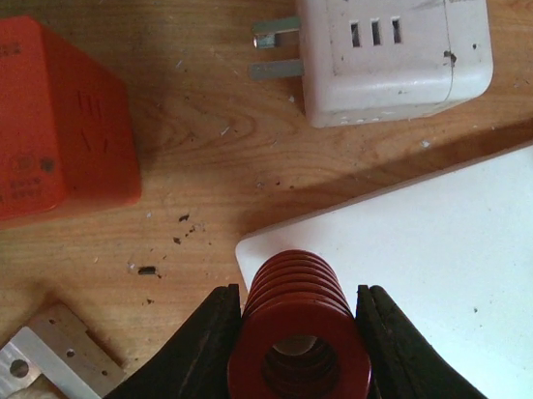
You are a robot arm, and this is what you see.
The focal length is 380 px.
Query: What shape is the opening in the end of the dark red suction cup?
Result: Round
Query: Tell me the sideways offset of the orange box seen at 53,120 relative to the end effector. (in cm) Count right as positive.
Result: -7.3
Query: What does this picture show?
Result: A gripper with a dark red ribbed suction cup and black fingers is above a wooden surface holding a white plug adapter, an orange box-like object, a flat white panel and a metal piece with holes.
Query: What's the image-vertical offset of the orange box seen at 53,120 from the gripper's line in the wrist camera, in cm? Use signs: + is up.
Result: 3.8
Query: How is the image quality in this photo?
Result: Slightly soft and grainy
